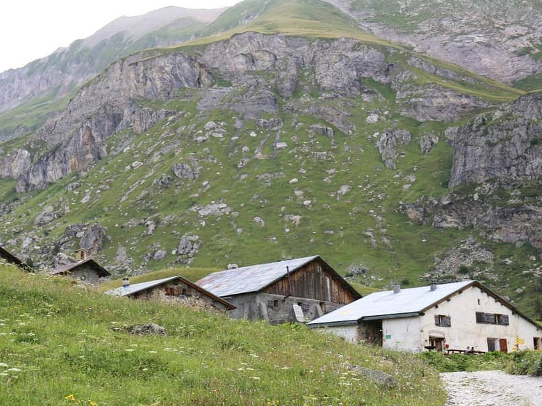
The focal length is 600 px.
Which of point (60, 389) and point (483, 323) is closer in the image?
point (60, 389)

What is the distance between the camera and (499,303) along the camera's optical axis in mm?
52761

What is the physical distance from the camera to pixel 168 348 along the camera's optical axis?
18.4 metres

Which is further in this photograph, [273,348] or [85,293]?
[85,293]

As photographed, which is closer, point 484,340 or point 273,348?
point 273,348

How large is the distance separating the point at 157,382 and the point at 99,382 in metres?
1.43

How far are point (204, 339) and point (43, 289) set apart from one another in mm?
8986

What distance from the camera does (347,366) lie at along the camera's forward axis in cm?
1996

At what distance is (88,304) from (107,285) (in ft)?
176

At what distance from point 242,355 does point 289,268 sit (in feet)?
124

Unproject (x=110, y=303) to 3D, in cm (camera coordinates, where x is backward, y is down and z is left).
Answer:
(-2635, 446, 711)

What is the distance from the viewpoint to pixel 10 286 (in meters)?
25.6

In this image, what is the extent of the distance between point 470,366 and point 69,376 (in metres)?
26.7

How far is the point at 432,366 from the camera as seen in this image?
108ft

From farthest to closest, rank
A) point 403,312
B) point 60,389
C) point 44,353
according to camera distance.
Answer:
point 403,312 → point 44,353 → point 60,389

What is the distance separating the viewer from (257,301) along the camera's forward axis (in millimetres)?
54016

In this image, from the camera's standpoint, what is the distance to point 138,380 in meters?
15.0

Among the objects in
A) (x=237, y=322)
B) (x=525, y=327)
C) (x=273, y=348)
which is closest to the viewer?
(x=273, y=348)

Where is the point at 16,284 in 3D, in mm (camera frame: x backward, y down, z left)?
(-26196, 3625, 11260)

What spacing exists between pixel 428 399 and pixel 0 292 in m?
17.2

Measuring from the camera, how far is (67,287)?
2915 centimetres

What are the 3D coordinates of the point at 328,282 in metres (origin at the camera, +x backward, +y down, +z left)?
(-59.80, 7.89, -5.71)

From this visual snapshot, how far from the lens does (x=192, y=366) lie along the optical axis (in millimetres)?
16572
